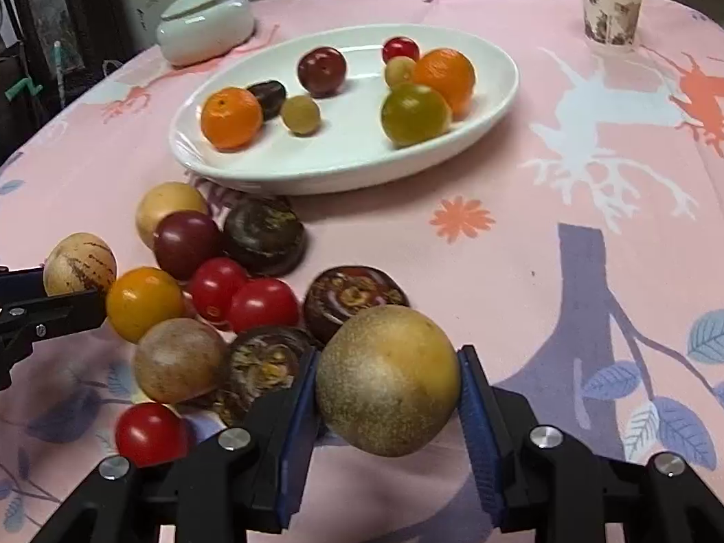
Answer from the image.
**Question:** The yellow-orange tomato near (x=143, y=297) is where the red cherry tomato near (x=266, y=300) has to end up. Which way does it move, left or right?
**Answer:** left

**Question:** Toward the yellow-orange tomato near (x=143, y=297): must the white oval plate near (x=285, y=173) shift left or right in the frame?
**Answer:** left

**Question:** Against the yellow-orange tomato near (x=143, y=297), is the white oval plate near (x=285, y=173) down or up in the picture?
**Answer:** up

